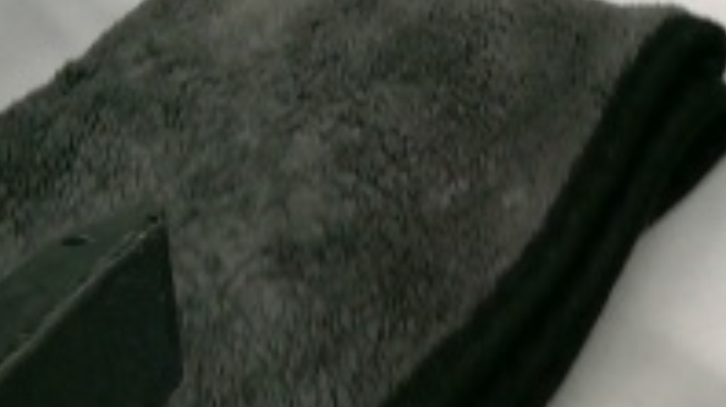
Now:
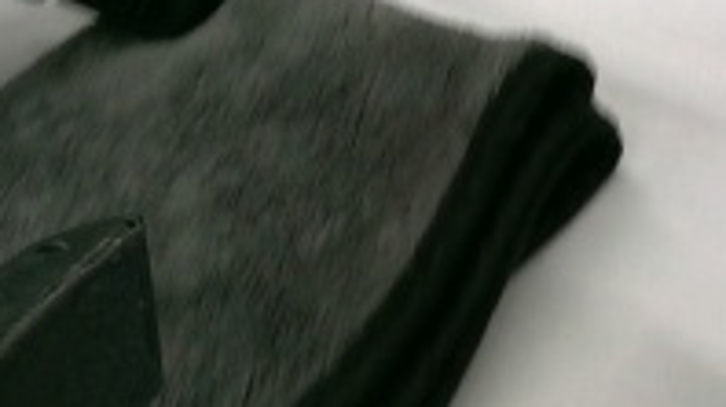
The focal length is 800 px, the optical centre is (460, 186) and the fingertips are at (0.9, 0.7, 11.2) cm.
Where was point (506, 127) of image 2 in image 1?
[644, 94]
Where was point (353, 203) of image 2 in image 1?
[477, 167]
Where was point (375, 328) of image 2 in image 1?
[509, 285]
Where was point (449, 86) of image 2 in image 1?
[577, 53]
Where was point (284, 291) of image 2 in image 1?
[409, 249]
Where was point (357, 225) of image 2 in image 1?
[482, 188]
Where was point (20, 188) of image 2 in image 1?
[131, 135]
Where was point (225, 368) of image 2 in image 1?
[351, 320]
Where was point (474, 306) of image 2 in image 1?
[605, 268]
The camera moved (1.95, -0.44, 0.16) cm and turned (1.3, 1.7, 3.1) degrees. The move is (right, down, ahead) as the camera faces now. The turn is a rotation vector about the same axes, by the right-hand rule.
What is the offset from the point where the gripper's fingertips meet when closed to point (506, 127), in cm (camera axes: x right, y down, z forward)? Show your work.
Match in image 1: (644, 94)
Lens distortion: small
Without the rotation = (644, 94) rotated by (-1.3, -1.7, -3.1) degrees = (614, 104)
Disparity in x = 614 − 506 = 108 px
Pixels from centre = 614 − 460 = 154 px
Depth = (focal length × move right − pixels from centre × move ahead) / disparity = (800 × 1.95 − 154 × 0.16) / 108 = (1560 − 24.64) / 108 = 1535.36 / 108 = 14.2 cm
Right of the camera = (x − centre x) × depth / focal length = (506 − 460) × 14.2 / 800 = 0.8 cm
Down from the camera = (y − centre y) × depth / focal length = (127 − 186) × 14.2 / 800 = -1.0 cm
From the fingertips = (right, down, depth) − fingertips = (0.8, -1.0, 14.2) − (0.9, 0.7, 11.2) = (-0.1, -1.7, 3.0) cm
Between the fingers? no
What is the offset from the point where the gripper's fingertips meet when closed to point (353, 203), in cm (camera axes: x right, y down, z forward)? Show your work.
Match in image 1: (477, 167)
Lens distortion: small
Without the rotation = (477, 167) rotated by (-1.3, -1.7, -3.1) degrees = (453, 185)
Disparity in x = 453 − 353 = 100 px
Pixels from centre = 453 − 460 = -7 px
Depth = (focal length × move right − pixels from centre × move ahead) / disparity = (800 × 1.95 − (-7) × 0.16) / 100 = (1560 − (-1.12)) / 100 = 1561.12 / 100 = 15.6 cm
Right of the camera = (x − centre x) × depth / focal length = (353 − 460) × 15.6 / 800 = -2.1 cm
Down from the camera = (y − centre y) × depth / focal length = (203 − 186) × 15.6 / 800 = 0.3 cm
From the fingertips = (right, down, depth) − fingertips = (-2.1, 0.3, 15.6) − (0.9, 0.7, 11.2) = (-3.0, -0.4, 4.4) cm
Between the fingers? no
